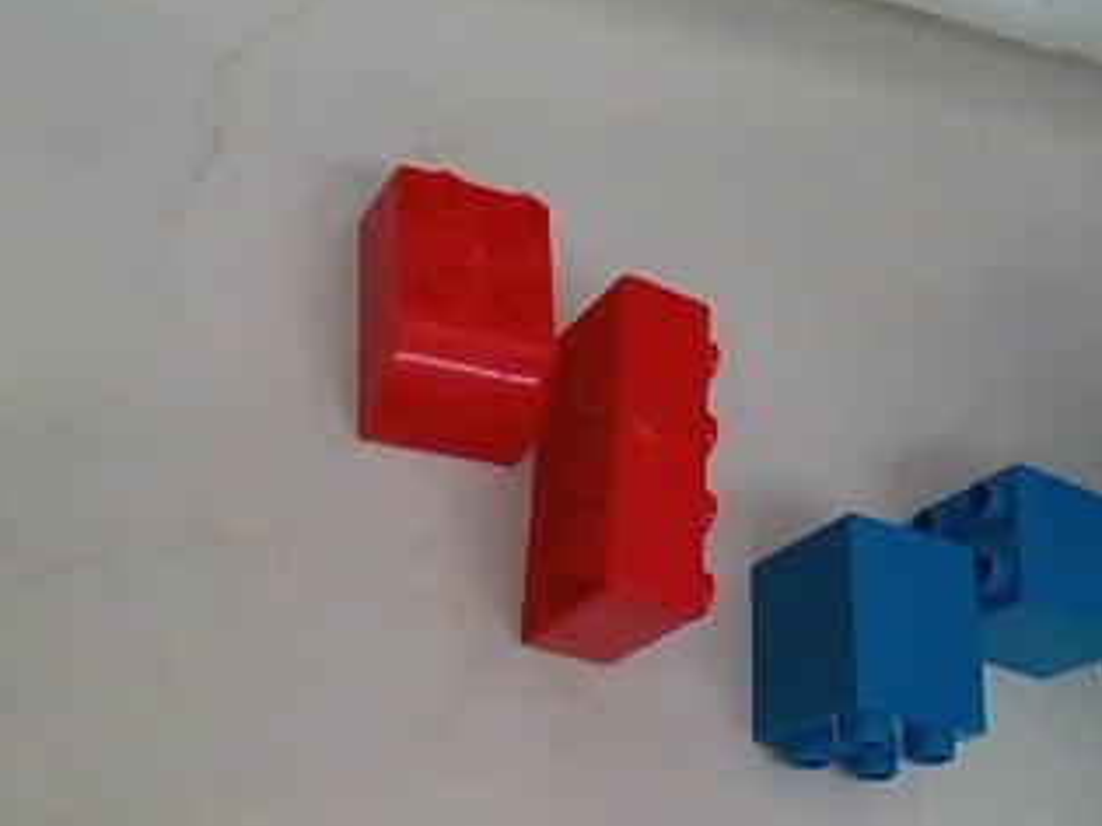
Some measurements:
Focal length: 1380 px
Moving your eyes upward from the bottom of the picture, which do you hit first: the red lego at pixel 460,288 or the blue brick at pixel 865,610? the blue brick
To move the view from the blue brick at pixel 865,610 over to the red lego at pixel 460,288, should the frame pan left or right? left
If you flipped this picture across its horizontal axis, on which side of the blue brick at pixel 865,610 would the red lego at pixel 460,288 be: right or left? left
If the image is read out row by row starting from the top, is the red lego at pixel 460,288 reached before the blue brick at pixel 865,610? yes
